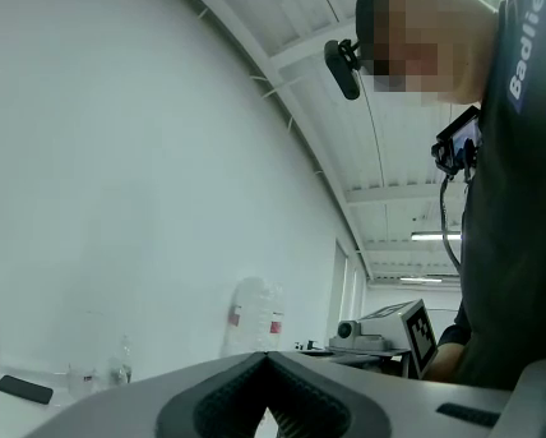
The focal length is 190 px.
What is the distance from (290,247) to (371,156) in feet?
5.093

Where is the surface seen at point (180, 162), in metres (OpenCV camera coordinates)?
(-0.410, -0.266, 0.827)

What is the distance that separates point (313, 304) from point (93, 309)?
6.415ft

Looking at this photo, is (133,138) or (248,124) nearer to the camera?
(133,138)

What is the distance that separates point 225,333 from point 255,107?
61.10 inches

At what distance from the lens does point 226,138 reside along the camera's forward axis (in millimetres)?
1109

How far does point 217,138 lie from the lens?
104.5cm

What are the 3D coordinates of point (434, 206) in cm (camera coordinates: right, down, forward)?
(250.2, -30.8, 257.8)

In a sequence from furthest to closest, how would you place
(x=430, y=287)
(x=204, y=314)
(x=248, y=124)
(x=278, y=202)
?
(x=430, y=287), (x=278, y=202), (x=248, y=124), (x=204, y=314)

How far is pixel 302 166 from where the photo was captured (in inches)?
80.49

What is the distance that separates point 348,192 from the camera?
2817 mm

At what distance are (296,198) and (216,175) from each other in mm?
958

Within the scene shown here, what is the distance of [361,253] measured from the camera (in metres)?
4.066

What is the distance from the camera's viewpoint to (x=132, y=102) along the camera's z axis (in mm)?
649

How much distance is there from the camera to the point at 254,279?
96.7 cm

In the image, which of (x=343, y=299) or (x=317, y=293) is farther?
(x=343, y=299)

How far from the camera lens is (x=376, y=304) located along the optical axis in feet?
15.249

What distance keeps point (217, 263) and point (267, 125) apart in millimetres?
1172

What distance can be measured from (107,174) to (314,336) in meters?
2.312

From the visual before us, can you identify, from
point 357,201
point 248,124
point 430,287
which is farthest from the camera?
point 430,287

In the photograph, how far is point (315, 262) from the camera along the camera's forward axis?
2080mm

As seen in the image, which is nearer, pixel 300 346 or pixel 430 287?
pixel 300 346

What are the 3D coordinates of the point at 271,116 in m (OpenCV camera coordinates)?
(-0.011, -0.869, 1.602)
